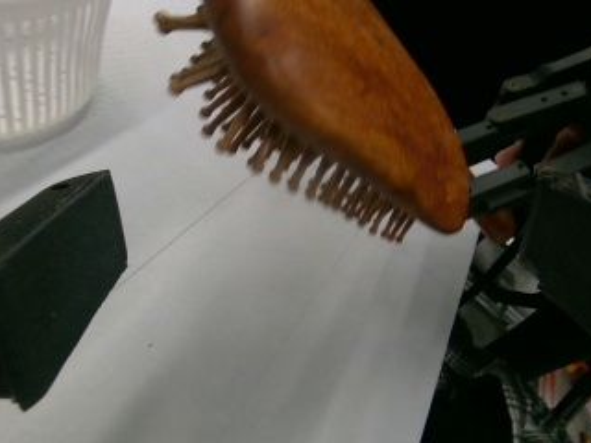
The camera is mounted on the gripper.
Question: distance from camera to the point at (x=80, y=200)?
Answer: ~7 centimeters

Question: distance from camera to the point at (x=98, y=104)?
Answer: ~27 centimeters

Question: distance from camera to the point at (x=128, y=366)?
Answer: ~20 centimeters

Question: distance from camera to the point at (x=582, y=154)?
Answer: ~17 centimeters

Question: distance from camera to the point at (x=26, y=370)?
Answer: ~6 centimeters

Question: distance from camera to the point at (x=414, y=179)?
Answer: ~11 centimeters

